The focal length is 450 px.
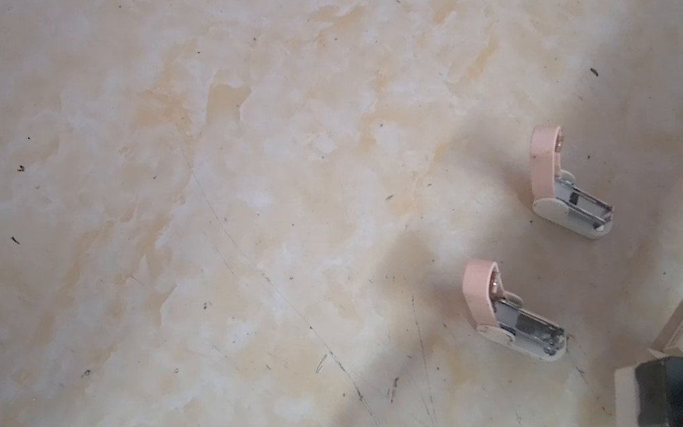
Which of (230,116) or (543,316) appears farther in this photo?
(230,116)

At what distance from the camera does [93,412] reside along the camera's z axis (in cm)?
27.1

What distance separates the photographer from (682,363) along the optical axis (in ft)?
0.618

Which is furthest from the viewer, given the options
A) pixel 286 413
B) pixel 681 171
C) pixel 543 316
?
pixel 681 171

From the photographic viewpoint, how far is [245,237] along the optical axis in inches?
12.61

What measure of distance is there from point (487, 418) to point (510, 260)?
0.109 metres

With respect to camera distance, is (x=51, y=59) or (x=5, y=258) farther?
(x=51, y=59)

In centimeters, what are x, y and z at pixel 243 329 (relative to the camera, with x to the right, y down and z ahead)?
(-6.4, 7.2, 29.7)

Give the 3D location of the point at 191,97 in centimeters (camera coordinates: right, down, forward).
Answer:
(-11.2, -8.0, 35.6)

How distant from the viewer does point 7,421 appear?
0.869 ft

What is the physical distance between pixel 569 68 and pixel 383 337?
0.929 ft

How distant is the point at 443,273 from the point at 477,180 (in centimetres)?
7.9

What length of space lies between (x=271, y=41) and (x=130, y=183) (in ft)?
0.502

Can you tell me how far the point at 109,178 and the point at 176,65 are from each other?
0.097 m

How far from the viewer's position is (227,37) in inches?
14.89

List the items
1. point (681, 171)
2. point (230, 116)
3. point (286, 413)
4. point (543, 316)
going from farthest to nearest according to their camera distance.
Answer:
point (681, 171)
point (230, 116)
point (543, 316)
point (286, 413)

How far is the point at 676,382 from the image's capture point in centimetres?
18.6

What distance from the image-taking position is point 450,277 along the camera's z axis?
0.325 metres

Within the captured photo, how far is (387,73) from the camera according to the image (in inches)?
15.09

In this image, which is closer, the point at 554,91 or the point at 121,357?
the point at 121,357

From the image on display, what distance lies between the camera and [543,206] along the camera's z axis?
1.114 feet

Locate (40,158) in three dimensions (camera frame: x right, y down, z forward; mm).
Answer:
(-205, -34, 326)

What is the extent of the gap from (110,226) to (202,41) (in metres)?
0.154
